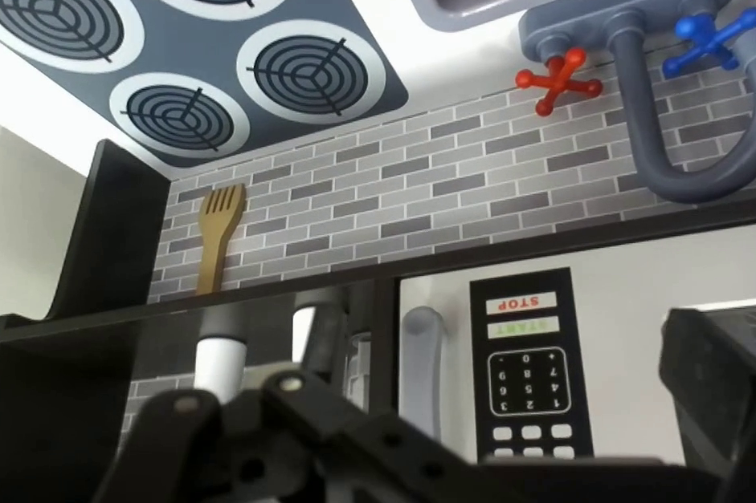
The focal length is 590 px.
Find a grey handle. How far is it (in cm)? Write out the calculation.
Location: (420, 367)
Edge pixels: (399, 372), (441, 374)
Span in pixels = √((441 - 399)² + (374 - 372)²) = 42 px
Real span ≈ 1.9 cm
Distance from the camera = focal length × real span / span in pixels = 590 × 1.9 / 42 = 26.7 cm
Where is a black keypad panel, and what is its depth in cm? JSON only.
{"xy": [525, 358], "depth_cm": 26.4}
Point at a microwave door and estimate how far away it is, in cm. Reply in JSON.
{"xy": [629, 351], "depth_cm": 24.7}
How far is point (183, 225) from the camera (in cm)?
57.7
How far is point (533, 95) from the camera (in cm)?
46.0
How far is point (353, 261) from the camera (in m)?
0.474
